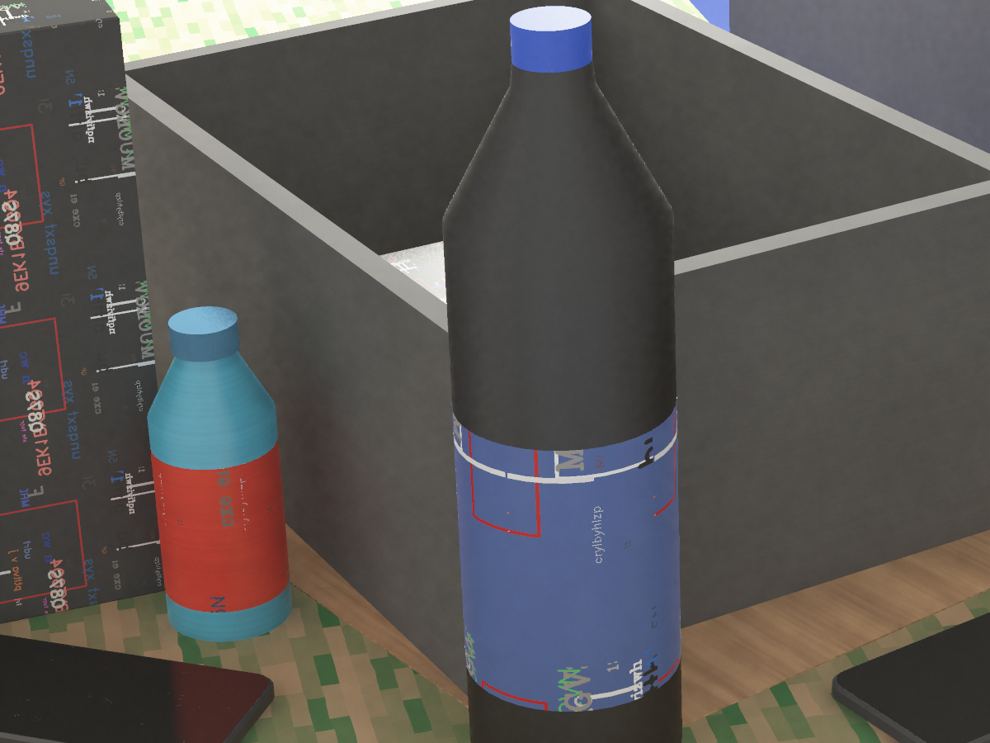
distance from camera to the bottle seen at (564, 410) (inches)? Leave out the unit.
41.4
how far away is the surface at (431, 398) from the camera in this shot
Use inches. Leave out the unit.
45.5
Which is at less depth: the surface at (520, 454) or the surface at (211, 25)?
surface at (520, 454)
Along the camera's depth axis, how much farther is the surface at (714, 131) than the surface at (31, 29) (inches)? Leave out the unit.
11.8
In this photo, does the surface at (873, 374) lie less than 30 inches from the point the shot was taken from?
No.
